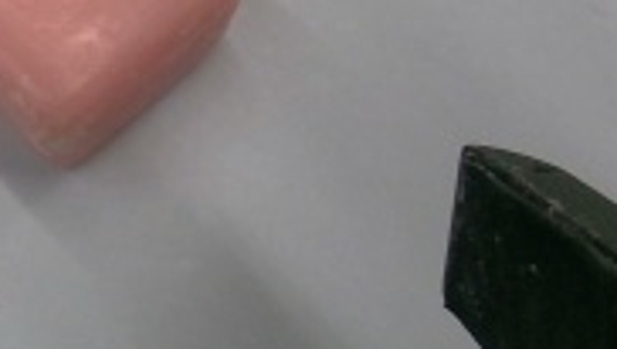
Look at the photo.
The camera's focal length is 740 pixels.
The surface at (161, 188) and the surface at (388, 201) are 1.8 inches apart.
Seen from the camera, the surface at (520, 337) lies at a depth of 3.6 inches.
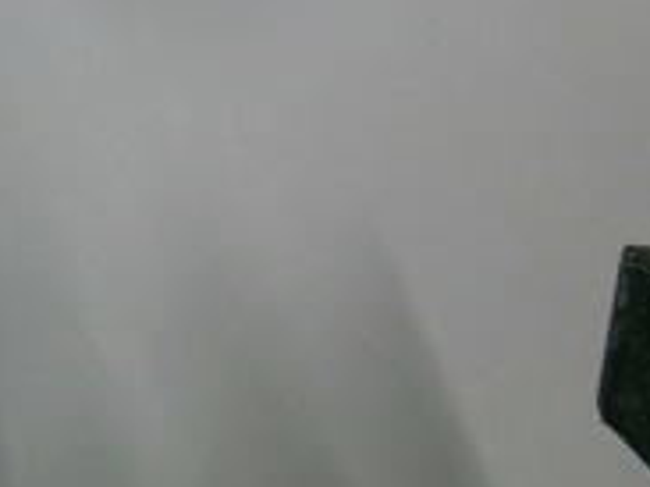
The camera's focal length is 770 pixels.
The surface at (19, 147) and the surface at (175, 339) are 1.9 inches apart.
Seen from the camera, the surface at (261, 449) lies at a depth of 5.3 inches.
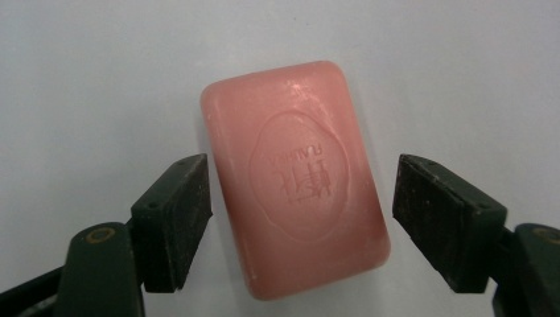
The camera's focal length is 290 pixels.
The surface at (108, 87) and the surface at (498, 252) are 5.5 inches apart.
Seen from the camera, the surface at (498, 252) lies at a depth of 2.5 inches.
